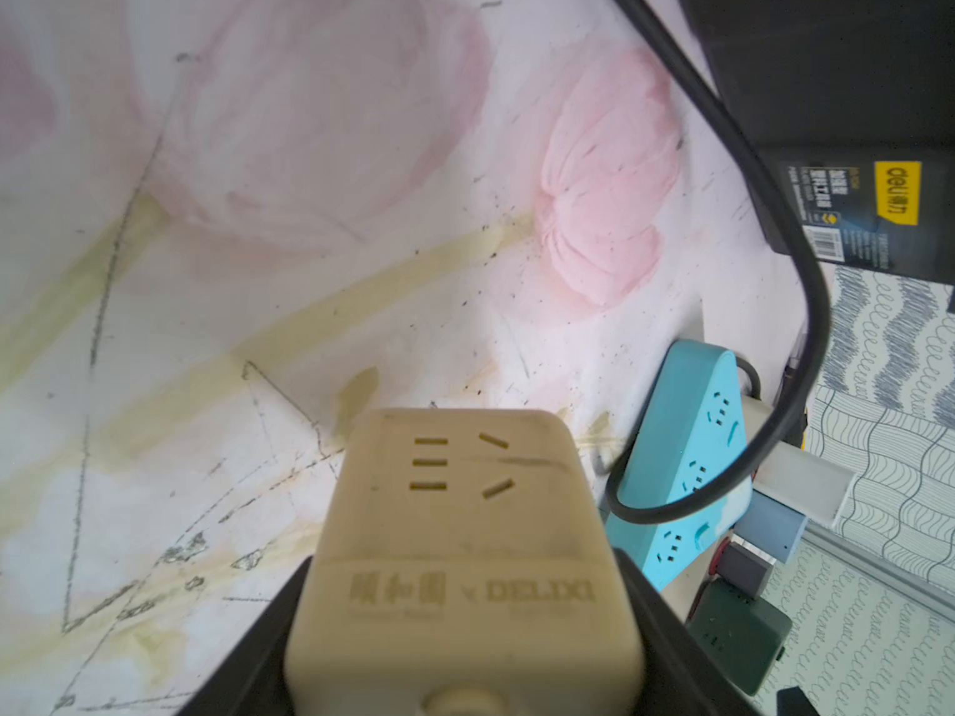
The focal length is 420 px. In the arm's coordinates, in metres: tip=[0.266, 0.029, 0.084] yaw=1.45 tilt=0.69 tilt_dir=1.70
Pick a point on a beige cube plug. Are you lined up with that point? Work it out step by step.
Beige cube plug: pixel (467, 545)
Spot straight below the gripper: (338, 443)
Gap right in the picture ≈ -0.009 m, ignoring height (the point only appears right of the landing spot because of the viewpoint)
Gap up in the picture ≈ 0.022 m, ignoring height (the point only appears below the landing spot because of the viewpoint)
Picture right, in the arm's axes = (cos(yaw), sin(yaw)) = (cos(1.45), sin(1.45)) = (0.121, 0.993)
Picture up, in the arm's axes = (-sin(yaw), cos(yaw)) = (-0.993, 0.121)
Move = gap right · picture right + gap up · picture up = -0.009 · (0.121, 0.993) + 0.022 · (-0.993, 0.121) = (-0.023, -0.006) m
Goal = tip + move = (0.266, 0.029) + (-0.023, -0.006) = (0.243, 0.023) m
Length of the move = √((-0.023)² + (-0.006)²) = 0.024 m
Lined up (within 0.02 m)? 0.024 ≥ 0.02, so no
